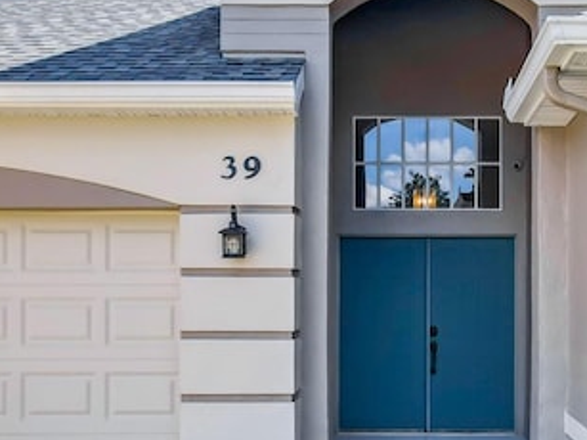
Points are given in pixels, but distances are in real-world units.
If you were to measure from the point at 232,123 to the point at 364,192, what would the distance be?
2816mm

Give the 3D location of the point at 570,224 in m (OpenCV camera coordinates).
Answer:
(2.11, 0.03, 6.12)

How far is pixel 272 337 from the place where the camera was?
6253 millimetres

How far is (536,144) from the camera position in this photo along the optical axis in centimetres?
659

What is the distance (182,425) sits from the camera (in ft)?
20.6

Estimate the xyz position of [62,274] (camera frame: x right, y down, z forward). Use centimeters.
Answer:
(-180, 44, 680)

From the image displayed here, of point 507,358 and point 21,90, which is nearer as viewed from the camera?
point 21,90

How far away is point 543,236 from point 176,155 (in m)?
2.91

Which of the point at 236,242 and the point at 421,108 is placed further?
the point at 421,108

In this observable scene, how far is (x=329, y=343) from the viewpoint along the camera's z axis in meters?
7.96

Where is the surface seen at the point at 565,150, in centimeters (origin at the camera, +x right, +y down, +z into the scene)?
(214, -56, 637)

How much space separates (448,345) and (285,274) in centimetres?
321

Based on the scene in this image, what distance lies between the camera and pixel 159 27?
796 centimetres

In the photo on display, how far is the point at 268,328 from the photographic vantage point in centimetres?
624

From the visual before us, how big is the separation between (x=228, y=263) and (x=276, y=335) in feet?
2.14

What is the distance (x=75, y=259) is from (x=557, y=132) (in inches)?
155

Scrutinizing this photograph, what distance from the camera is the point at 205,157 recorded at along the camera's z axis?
6406mm

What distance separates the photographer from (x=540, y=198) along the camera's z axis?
6.48 metres

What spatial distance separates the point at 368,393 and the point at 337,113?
3010mm

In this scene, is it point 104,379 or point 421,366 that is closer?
point 104,379

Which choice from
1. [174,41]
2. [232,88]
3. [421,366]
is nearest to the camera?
[232,88]

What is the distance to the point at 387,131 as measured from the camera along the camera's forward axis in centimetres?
883

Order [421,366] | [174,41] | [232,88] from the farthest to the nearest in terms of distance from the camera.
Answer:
[421,366] > [174,41] > [232,88]
